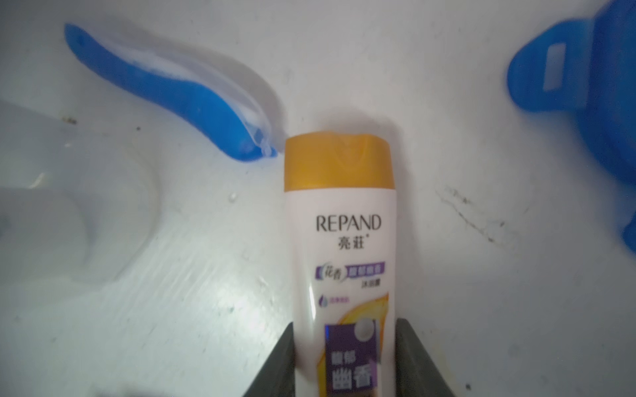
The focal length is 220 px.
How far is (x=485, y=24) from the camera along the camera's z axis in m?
0.10

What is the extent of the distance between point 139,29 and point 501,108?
0.18m

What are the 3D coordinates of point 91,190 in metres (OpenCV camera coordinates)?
(-0.120, -0.008, 0.109)

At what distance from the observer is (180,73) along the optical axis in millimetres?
100

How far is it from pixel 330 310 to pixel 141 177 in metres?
0.11

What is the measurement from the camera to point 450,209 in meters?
0.10

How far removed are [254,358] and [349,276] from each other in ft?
0.21

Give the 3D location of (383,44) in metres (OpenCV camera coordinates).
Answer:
(0.022, -0.072, 0.104)

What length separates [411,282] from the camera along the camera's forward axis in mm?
97

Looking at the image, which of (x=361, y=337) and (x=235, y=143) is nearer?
(x=361, y=337)

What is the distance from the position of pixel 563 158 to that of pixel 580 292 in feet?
0.18

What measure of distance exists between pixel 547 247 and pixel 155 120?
0.614ft

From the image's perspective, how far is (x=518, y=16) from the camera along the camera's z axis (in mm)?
101

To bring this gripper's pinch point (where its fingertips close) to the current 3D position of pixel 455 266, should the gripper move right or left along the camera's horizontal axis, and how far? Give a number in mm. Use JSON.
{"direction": "right", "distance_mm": 51}

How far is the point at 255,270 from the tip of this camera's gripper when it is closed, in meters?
0.04

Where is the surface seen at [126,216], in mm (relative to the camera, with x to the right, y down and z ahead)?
(-101, 4, 107)

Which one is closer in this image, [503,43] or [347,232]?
[347,232]

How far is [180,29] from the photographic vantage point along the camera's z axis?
0.11 m

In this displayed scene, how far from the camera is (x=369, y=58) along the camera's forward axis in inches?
4.09

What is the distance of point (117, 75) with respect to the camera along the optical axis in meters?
0.10

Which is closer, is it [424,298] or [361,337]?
[361,337]

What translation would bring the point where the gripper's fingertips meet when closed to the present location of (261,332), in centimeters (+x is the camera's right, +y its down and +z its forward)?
(-3.4, 0.2, 0.5)

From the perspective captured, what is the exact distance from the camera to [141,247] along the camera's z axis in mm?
106

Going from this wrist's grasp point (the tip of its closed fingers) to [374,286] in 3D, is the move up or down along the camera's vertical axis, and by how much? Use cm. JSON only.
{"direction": "up", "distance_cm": 2.6}

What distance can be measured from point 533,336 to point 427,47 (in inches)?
4.99
